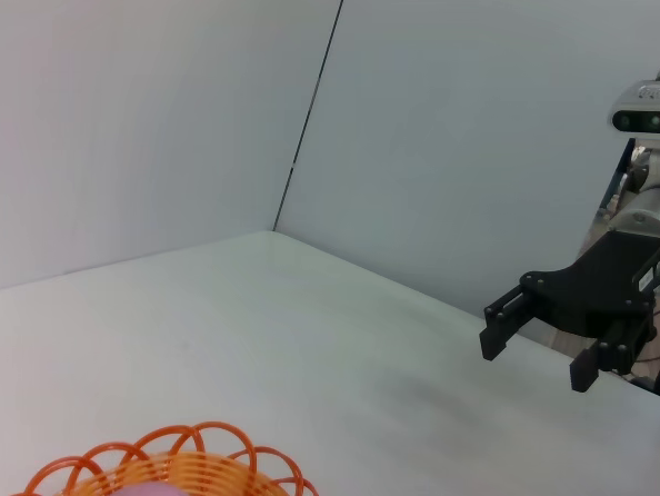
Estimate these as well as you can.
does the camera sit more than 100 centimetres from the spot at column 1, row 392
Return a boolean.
false
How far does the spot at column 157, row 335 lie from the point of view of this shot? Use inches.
approx. 21.4 inches
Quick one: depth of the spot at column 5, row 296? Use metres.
approx. 0.529 metres
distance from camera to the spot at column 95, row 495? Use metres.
approx. 0.319 metres
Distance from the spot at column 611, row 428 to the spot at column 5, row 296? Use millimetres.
approx. 547 millimetres
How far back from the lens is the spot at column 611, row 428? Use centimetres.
approx. 64.5 centimetres
